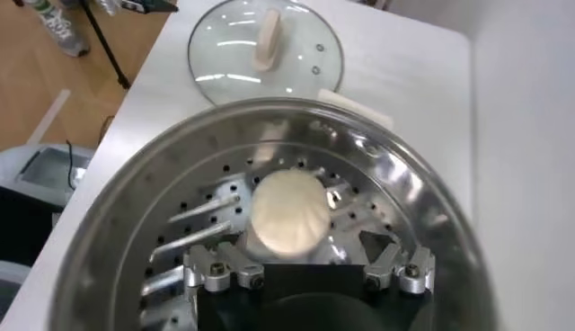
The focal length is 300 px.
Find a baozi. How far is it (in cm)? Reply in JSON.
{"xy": [287, 211], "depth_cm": 24.9}
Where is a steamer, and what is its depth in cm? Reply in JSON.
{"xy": [121, 211], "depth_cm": 22.8}
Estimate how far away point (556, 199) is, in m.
0.351
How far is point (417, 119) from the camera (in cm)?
55.3
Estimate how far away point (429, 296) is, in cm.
14.3
